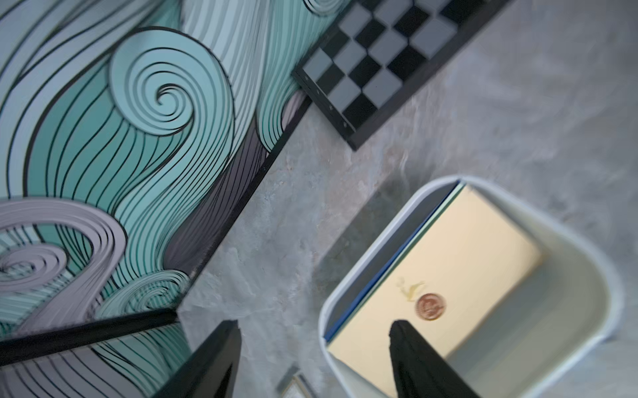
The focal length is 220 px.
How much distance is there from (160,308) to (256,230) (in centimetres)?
31.4

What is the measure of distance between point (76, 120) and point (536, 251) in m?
0.522

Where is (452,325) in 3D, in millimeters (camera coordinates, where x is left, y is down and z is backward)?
(-150, 126, -243)

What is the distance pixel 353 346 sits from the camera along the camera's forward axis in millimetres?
249

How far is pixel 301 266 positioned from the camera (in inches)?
14.65

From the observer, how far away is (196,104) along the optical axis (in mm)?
336

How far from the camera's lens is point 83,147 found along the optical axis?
28.0 centimetres

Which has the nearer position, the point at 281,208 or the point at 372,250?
the point at 372,250

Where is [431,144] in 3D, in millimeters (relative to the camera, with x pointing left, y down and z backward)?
(-156, -73, -298)

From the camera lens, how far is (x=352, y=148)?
351 millimetres

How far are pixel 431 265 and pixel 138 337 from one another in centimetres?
58.1

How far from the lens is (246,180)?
0.463 metres

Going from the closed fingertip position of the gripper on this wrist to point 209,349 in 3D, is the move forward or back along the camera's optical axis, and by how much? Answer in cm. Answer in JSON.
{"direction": "back", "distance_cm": 2.0}

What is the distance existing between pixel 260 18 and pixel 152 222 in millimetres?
360

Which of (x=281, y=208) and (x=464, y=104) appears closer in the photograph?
(x=464, y=104)

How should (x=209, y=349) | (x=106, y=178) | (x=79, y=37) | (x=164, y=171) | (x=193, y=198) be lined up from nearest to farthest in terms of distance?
(x=209, y=349) → (x=79, y=37) → (x=106, y=178) → (x=164, y=171) → (x=193, y=198)

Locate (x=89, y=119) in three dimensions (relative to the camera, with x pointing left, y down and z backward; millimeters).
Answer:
(272, -95, -270)

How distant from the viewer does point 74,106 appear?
10.06 inches

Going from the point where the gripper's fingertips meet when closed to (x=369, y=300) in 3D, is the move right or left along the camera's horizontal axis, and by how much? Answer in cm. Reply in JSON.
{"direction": "right", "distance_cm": 5.8}

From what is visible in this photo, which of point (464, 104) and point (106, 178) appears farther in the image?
point (106, 178)

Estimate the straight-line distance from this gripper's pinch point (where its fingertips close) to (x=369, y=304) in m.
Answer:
0.166

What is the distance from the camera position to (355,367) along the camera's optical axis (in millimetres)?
251

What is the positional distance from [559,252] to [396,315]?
0.514ft

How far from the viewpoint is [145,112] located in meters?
0.301

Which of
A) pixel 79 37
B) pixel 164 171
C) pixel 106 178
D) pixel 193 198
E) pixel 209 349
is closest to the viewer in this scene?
pixel 209 349

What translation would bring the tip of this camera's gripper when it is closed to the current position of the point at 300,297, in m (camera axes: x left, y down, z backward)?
(0.023, 0.094, -0.269)

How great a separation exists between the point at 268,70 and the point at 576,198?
42.3 centimetres
